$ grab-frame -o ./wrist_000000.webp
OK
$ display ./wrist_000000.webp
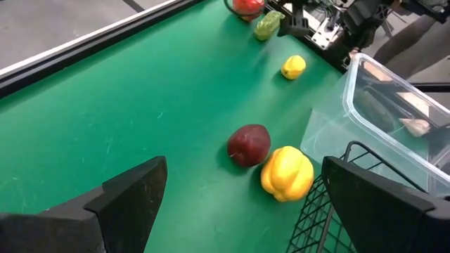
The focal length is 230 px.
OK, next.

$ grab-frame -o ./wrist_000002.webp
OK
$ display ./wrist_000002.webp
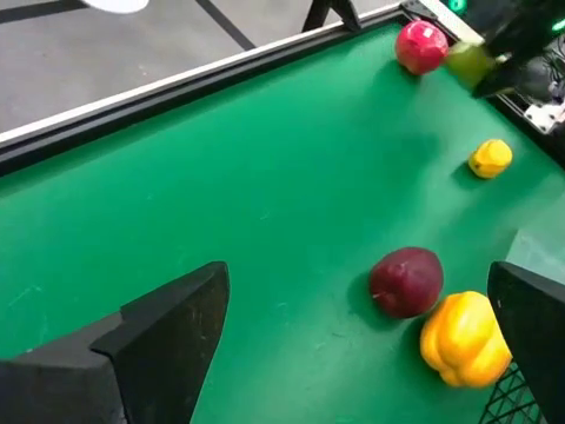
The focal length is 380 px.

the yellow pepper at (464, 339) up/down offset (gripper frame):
Down: 157 mm
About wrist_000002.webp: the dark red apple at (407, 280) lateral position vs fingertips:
Right: 60 mm
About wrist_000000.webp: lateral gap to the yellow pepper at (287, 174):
Right: 80 mm
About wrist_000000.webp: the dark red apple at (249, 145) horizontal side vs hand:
Right
